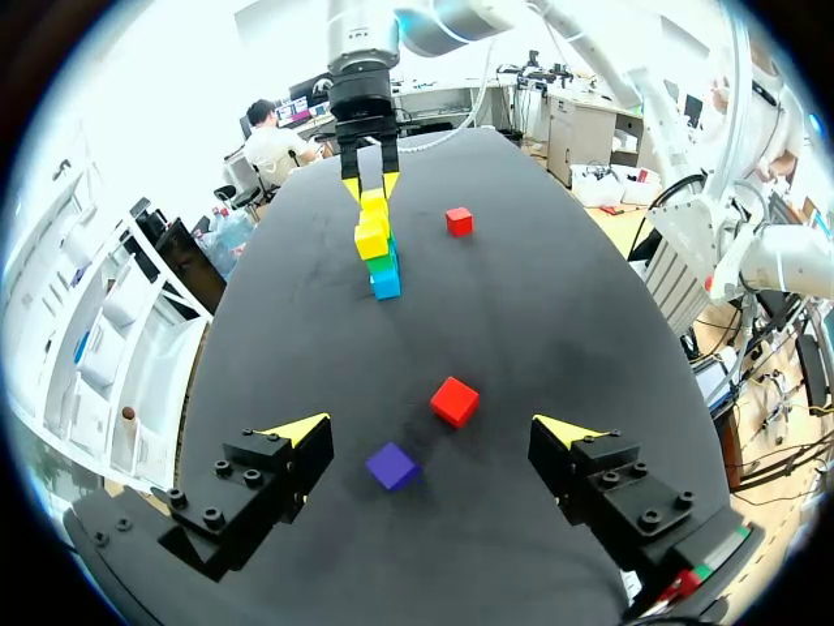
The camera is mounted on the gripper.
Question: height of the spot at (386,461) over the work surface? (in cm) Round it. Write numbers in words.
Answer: Three centimetres.

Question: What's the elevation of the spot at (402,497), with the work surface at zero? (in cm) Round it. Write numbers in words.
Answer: Zero centimetres.

